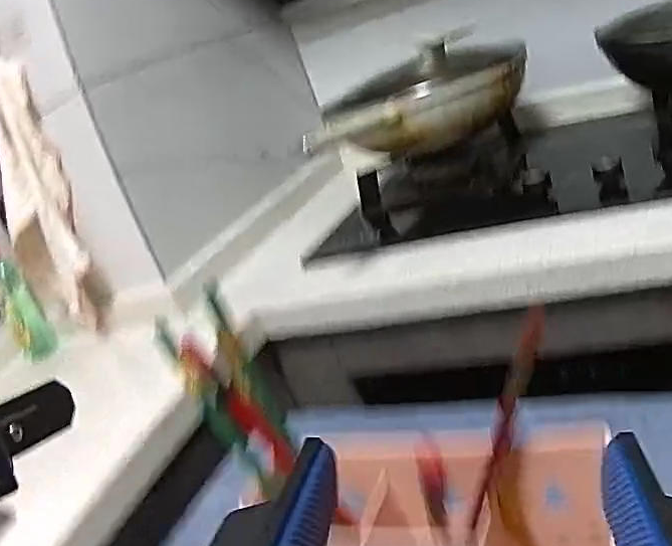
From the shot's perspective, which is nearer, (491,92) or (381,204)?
(491,92)

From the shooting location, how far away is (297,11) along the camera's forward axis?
1159 mm

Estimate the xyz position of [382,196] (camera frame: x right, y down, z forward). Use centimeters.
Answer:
(7.0, -11.8, 96.2)

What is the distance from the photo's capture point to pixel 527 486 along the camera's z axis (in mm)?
289

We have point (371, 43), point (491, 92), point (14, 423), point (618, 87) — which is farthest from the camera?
point (371, 43)

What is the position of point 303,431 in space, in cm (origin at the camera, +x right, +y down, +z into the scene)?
(-3.6, 16.0, 62.4)

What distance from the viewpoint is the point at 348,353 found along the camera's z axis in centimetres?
79.0

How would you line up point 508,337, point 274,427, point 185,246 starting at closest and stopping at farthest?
point 274,427
point 508,337
point 185,246

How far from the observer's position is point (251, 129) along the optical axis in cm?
109.3

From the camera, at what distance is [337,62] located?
48.60 inches

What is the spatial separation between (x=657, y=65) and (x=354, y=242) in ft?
1.535

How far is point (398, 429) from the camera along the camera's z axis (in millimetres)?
561

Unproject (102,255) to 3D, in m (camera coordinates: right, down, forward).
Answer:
(-0.357, -0.028, 0.903)

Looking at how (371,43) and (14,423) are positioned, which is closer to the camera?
(14,423)

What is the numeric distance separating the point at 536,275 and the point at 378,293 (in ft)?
0.608

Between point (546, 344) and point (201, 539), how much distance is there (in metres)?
0.424

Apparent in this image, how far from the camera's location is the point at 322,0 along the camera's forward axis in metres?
1.124

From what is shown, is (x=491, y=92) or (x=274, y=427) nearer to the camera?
(x=274, y=427)

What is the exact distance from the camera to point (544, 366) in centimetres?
69.3

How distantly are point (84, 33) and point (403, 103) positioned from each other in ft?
1.513

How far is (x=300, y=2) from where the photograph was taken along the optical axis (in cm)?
113.6

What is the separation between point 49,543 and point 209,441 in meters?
0.238

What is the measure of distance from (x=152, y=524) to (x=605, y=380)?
1.749 ft
